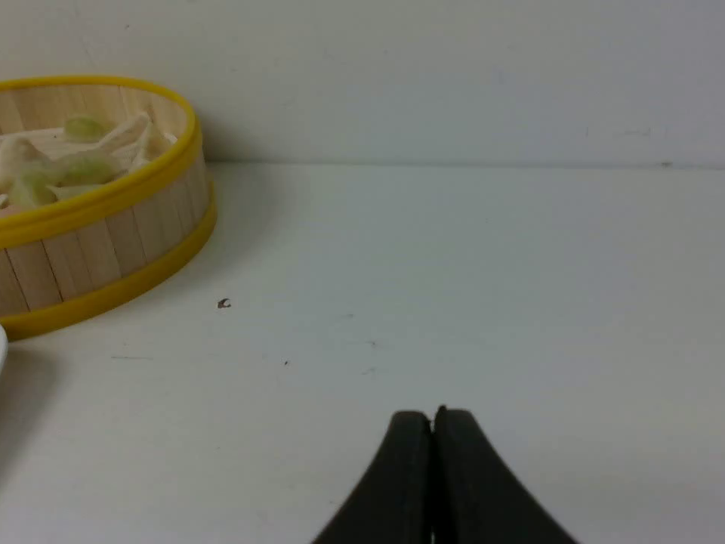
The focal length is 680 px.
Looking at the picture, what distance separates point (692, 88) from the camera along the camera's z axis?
509 millimetres

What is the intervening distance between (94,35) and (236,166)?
0.143 meters

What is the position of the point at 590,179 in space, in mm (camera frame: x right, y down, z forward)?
(180, -73, 531)

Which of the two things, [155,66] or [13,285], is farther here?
[155,66]

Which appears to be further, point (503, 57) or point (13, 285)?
point (503, 57)

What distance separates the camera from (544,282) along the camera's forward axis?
1.372 ft

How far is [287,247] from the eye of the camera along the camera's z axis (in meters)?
0.474

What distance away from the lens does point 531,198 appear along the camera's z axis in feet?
1.678

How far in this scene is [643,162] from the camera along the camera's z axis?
0.547 metres

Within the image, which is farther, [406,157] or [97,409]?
[406,157]

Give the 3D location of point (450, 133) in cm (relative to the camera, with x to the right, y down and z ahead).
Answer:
(7.2, -11.3, 55.7)

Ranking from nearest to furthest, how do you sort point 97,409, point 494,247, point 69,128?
1. point 97,409
2. point 494,247
3. point 69,128

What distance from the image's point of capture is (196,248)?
0.474 meters

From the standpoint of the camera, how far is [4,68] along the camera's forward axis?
581 mm

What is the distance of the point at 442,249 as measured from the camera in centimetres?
45.9

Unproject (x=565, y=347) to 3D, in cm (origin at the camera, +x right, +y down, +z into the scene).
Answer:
(11.0, 4.1, 36.6)

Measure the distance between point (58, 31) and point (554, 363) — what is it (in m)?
0.456

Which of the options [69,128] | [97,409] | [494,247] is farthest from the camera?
[69,128]

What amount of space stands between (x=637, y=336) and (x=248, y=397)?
0.211 meters

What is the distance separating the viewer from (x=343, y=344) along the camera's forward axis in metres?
0.381

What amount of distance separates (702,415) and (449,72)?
0.321 metres

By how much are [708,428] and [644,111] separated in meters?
0.296

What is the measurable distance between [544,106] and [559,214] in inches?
3.91
